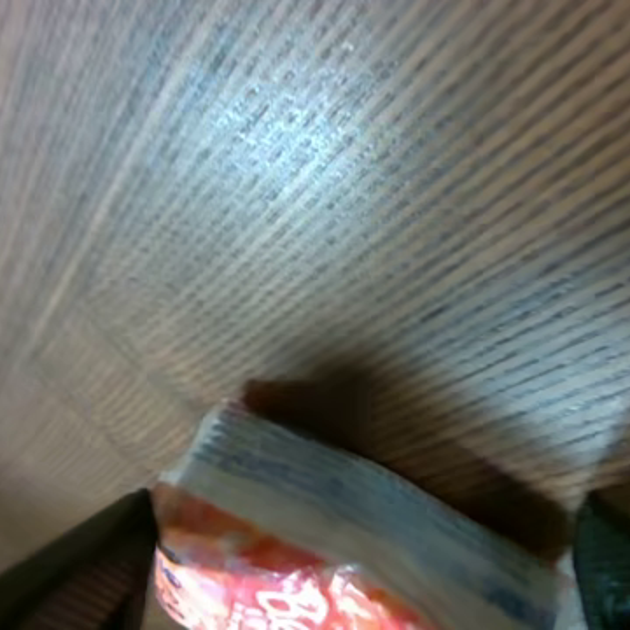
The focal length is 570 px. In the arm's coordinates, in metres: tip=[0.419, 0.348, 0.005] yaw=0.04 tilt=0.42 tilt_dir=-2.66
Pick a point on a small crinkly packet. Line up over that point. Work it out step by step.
Small crinkly packet: at (310, 545)
Spot straight below the gripper: (364, 521)
Offset right in the picture: about -0.006 m
Offset up in the picture: about 0.003 m
Picture right, in the arm's axes = (cos(yaw), sin(yaw)) = (cos(0.04), sin(0.04)) = (0.999, 0.040)
Picture up, in the arm's axes = (-sin(yaw), cos(yaw)) = (-0.040, 0.999)
Move = offset right * picture right + offset up * picture up = -0.006 * (0.999, 0.040) + 0.003 * (-0.040, 0.999) = (-0.006, 0.003) m
Goal = tip + move = (0.419, 0.348) + (-0.006, 0.003) = (0.413, 0.351) m
Length of the move = sqrt((-0.006)^2 + 0.003^2) = 0.007 m
Lined up to begin with (within 0.02 m)? 0.007 < 0.02, so yes
